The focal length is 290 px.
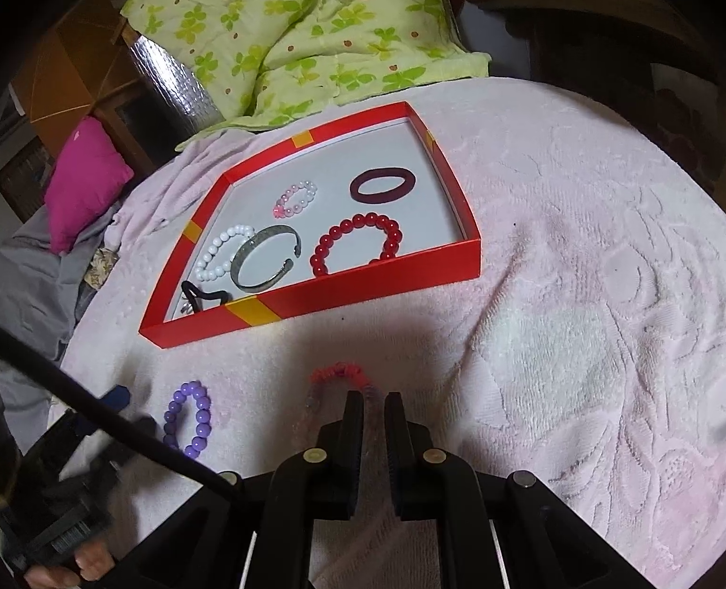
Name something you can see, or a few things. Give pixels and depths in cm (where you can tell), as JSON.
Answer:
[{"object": "green patterned quilt", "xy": [309, 47]}, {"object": "black cable", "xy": [91, 401]}, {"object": "purple bead bracelet", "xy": [189, 418]}, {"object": "red tray", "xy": [318, 298], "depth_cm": 16.4}, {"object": "magenta cushion", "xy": [86, 179]}, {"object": "silver bangle", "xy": [267, 259]}]

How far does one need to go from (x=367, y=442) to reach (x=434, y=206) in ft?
0.52

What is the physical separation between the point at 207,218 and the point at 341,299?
25.0 centimetres

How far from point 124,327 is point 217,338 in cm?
22.5

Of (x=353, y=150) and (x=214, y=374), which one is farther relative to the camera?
(x=353, y=150)

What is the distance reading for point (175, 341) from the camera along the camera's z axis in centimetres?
20.2

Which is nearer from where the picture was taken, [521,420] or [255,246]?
[521,420]

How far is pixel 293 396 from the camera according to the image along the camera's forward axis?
0.480ft

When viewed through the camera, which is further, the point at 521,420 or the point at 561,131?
the point at 561,131

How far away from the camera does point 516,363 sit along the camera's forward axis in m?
0.12

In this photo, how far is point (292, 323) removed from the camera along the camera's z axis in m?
0.18

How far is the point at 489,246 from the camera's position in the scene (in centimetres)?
17.1

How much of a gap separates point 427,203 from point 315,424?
16.3 cm

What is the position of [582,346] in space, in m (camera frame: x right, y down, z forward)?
(0.108, 0.023, 0.112)

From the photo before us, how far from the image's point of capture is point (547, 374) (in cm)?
11.0

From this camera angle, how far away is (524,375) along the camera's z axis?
0.12 meters

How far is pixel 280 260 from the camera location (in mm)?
212

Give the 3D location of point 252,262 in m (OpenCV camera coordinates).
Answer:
(-0.090, -0.028, 0.225)
